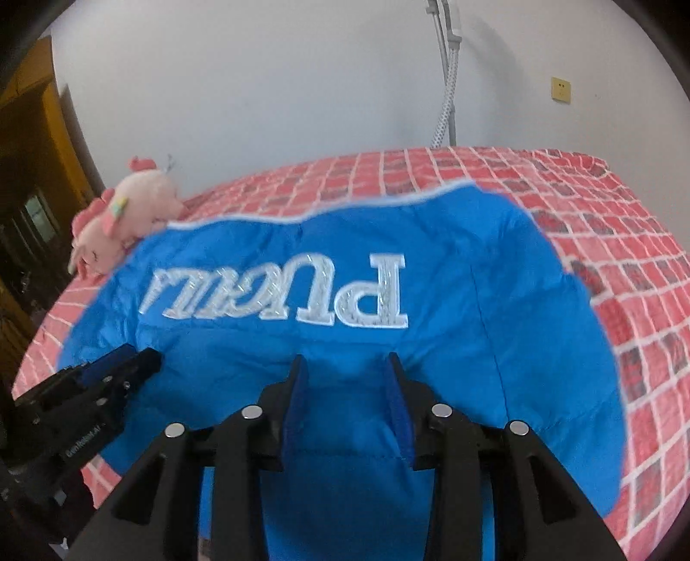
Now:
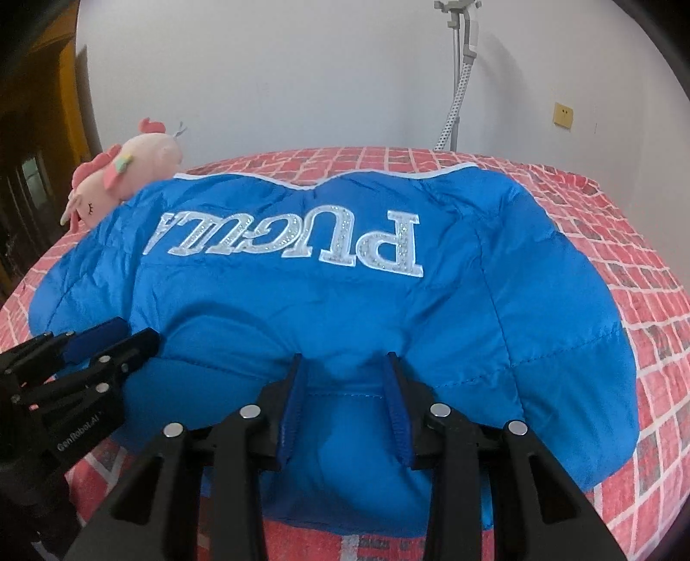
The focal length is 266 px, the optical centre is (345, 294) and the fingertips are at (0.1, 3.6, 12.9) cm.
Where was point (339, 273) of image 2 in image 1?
[317, 333]
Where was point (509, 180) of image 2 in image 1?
[509, 201]
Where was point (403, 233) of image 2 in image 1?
[386, 280]
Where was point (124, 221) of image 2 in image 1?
[122, 282]
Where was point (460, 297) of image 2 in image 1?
[454, 351]
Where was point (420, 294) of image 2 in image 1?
[407, 347]
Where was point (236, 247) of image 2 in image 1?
[221, 310]
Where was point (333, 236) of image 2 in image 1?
[311, 291]
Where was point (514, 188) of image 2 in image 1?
[514, 213]
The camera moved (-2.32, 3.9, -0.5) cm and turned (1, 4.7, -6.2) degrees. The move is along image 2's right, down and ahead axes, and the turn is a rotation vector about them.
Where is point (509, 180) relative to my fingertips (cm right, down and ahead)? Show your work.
In image 1: (509, 201)
Lens distortion: too large to triangulate
Depth by eye ≈ 18.1 cm
Right of the camera ≈ 14.2 cm
Down from the camera ≈ -9.8 cm
From the fingertips = (right, down, depth) − fingertips = (14.2, -9.8, 18.1) − (0.1, 3.6, 12.9) = (14.1, -13.4, 5.2) cm
Is that point where the fingertips would close? no
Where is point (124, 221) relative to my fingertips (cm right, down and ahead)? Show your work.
In image 1: (122, 282)
Lens distortion: significant, but it mostly cancels in the depth
Without the rotation = (122, 282) rotated by (-1, -4.7, 6.2) degrees = (85, 259)
Disparity in x = 85 − 124 = -39 px
Pixels from centre = 85 − 345 = -260 px
Depth = (focal length × move right − pixels from centre × move ahead) ÷ disparity = (266 × (-2.32) − (-260) × (-0.5)) ÷ (-39) = (-617.12 − 130) ÷ (-39) = -747.12 ÷ (-39) = 19.2 cm
Right of the camera ≈ -22.4 cm
Down from the camera ≈ -7.5 cm
From the fingertips = (right, down, depth) − fingertips = (-22.4, -7.5, 19.2) − (0.1, 3.6, 12.9) = (-22.5, -11.1, 6.3) cm
Is that point where the fingertips would close? no
